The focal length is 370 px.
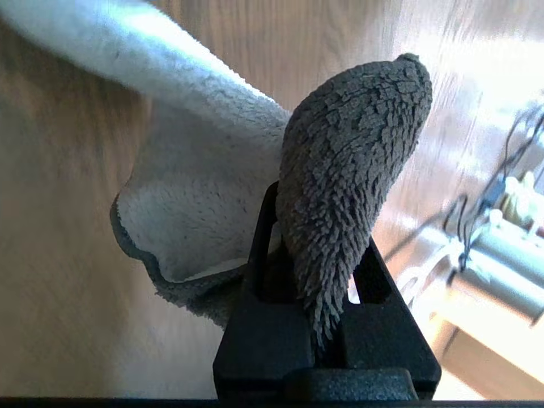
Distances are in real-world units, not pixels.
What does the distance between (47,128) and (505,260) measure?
1.412 m

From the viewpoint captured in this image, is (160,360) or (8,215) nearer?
(8,215)

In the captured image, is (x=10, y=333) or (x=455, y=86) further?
(x=455, y=86)

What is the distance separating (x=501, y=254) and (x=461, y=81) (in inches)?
35.18

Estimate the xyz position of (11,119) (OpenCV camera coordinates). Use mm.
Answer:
(-138, -45, 194)

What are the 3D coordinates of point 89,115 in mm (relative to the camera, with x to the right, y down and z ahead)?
(-110, -53, 222)

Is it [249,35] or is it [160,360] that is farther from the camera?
[160,360]

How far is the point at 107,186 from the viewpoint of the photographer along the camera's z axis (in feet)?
0.820

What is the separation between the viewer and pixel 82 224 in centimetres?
24.8

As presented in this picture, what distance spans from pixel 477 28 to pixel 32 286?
65.1 centimetres

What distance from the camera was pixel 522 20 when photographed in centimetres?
67.2

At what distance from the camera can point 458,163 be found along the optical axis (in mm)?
784

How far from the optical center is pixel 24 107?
0.196 m

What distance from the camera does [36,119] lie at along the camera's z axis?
0.203 meters

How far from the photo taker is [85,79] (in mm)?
211

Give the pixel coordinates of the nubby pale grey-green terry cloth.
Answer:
[207,187]

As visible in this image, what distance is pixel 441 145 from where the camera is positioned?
0.668 metres

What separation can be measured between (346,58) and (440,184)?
1.601 feet
